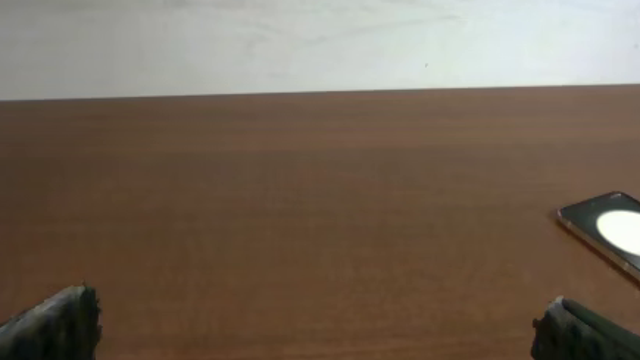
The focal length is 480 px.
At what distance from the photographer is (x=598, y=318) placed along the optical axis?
0.084 meters

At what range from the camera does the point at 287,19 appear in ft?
1.876

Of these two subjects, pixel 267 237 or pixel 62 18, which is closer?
pixel 267 237

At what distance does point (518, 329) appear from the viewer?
30.0 centimetres

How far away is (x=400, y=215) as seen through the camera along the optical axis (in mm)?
401

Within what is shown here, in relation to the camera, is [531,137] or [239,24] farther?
[239,24]

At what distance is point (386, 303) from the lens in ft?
1.056

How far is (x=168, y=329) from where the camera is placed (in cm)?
31.0

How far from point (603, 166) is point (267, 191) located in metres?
0.320

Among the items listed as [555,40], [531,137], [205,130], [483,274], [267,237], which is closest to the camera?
[483,274]

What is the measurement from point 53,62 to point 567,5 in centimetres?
64.3

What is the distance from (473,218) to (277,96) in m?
0.317

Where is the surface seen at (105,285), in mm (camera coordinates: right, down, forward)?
(-152, 75, 345)

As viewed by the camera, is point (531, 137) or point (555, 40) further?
point (555, 40)

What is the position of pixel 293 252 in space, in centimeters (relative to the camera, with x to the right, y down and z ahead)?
(-2.0, 5.4, 36.7)

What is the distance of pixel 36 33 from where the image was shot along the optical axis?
583mm

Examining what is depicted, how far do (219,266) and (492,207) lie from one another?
0.228 metres

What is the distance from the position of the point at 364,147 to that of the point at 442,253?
0.169 m

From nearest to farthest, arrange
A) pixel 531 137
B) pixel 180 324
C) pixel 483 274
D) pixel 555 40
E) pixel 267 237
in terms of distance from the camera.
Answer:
pixel 180 324, pixel 483 274, pixel 267 237, pixel 531 137, pixel 555 40

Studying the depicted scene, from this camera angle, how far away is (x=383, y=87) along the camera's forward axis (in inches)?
24.36

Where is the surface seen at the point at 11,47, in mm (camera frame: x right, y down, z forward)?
(-388, -167, 593)

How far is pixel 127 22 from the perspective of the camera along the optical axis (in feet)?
1.885

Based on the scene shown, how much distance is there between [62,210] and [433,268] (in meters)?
0.318
